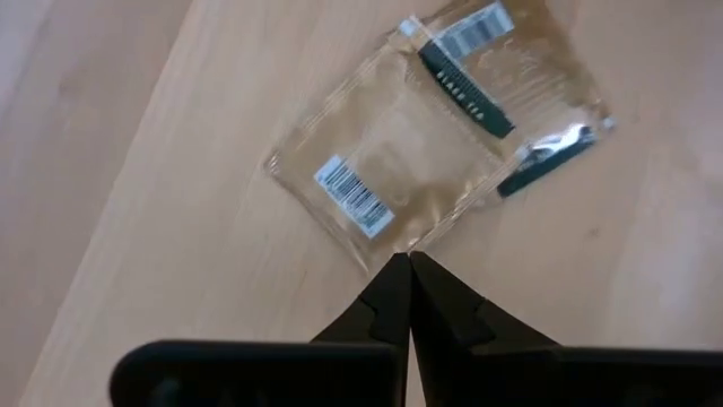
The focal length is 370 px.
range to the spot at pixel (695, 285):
142 millimeters.
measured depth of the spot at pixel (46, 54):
137 millimeters.
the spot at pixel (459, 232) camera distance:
140 millimeters.
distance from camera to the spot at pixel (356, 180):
139 millimeters.
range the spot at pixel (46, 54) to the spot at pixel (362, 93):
120 millimeters.
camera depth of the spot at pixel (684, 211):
143 millimeters.
